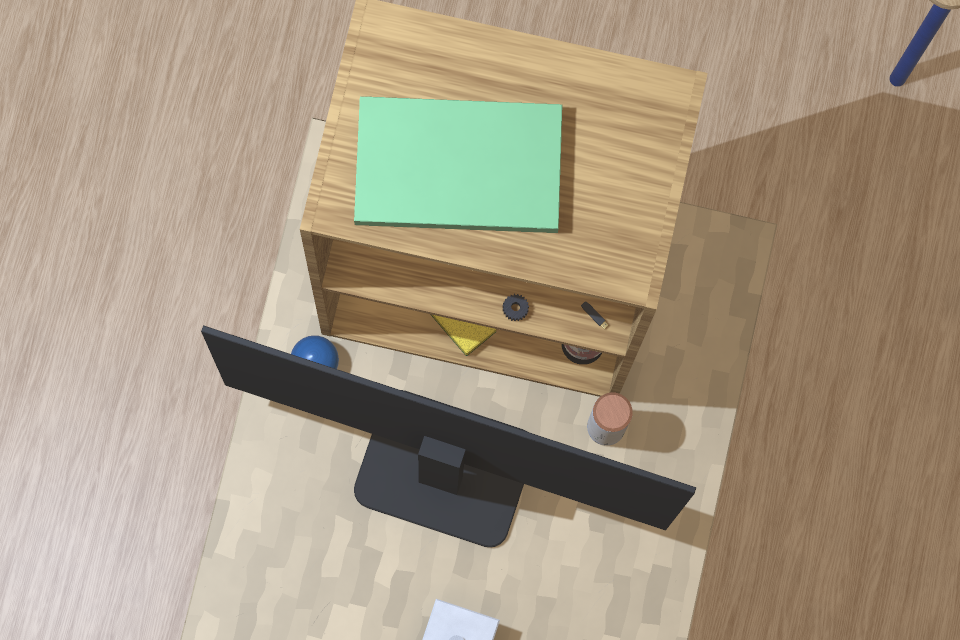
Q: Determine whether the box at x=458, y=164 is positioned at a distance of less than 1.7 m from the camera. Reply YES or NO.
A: NO
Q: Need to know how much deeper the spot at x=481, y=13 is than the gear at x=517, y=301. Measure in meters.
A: 1.19
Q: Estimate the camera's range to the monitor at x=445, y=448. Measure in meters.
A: 3.32
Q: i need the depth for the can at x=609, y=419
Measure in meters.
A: 3.48
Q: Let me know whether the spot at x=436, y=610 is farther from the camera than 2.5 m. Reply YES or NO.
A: YES
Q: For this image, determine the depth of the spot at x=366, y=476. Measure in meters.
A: 3.58
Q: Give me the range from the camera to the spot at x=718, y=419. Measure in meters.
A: 3.62
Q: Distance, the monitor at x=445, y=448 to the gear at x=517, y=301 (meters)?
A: 0.21
